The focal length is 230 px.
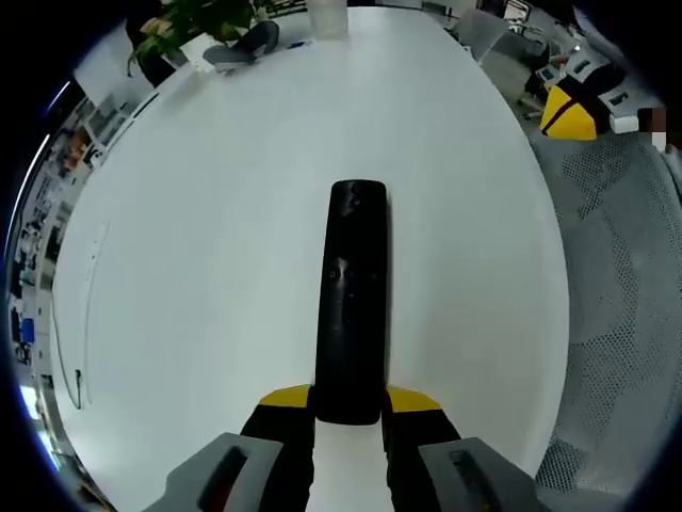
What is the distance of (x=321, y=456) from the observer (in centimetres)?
11.1

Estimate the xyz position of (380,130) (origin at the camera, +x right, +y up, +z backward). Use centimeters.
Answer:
(2.6, 13.1, -17.4)

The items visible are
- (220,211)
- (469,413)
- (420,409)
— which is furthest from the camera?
(220,211)

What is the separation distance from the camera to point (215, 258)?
5.91 inches

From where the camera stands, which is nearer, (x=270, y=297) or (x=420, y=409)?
(x=420, y=409)

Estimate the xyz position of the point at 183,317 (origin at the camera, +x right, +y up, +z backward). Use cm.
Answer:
(-13.4, -3.3, -14.0)

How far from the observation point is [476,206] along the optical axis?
0.150m

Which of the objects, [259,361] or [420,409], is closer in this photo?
[420,409]

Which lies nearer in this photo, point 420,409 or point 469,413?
point 420,409

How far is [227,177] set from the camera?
17.1 cm

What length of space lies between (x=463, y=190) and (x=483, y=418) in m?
0.169

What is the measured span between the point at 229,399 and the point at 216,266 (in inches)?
3.87

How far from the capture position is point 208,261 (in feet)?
0.492

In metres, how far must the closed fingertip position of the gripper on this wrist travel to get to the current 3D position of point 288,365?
0.038

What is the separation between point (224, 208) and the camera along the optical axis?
6.36 inches

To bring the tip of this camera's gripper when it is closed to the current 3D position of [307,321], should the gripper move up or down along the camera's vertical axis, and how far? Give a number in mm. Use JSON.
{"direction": "up", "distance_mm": 22}

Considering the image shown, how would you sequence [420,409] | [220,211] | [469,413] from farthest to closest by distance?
[220,211]
[469,413]
[420,409]

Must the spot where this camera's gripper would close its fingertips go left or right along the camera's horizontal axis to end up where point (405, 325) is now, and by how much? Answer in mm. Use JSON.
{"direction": "right", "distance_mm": 34}

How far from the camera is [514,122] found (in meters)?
0.180

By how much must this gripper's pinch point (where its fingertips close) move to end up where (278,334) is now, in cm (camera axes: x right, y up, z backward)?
(-4.4, 1.3, -1.0)

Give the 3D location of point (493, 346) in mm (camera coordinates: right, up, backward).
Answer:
(94, -47, -123)

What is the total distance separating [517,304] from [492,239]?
5.1 centimetres

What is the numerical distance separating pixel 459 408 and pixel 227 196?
239 mm

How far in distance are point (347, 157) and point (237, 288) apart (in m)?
0.132

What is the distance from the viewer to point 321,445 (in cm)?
11.4

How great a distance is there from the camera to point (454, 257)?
140 millimetres

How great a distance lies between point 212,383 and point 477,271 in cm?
20.3
